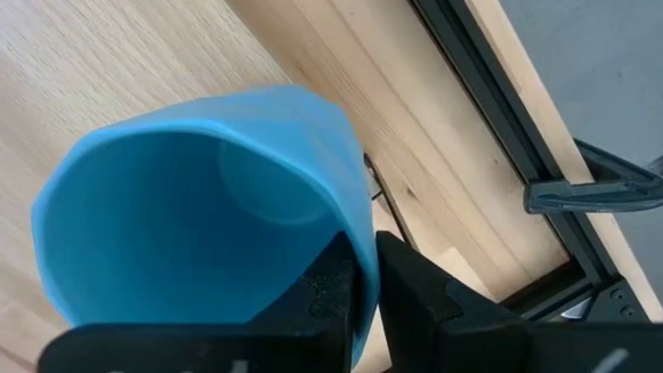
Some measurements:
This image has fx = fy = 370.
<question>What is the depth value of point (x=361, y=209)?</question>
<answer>9.8 centimetres</answer>
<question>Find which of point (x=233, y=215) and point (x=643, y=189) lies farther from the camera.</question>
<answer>point (x=643, y=189)</answer>
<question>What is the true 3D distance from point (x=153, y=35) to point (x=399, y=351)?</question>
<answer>16.6 centimetres</answer>
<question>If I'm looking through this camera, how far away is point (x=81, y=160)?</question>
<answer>9.1 centimetres</answer>
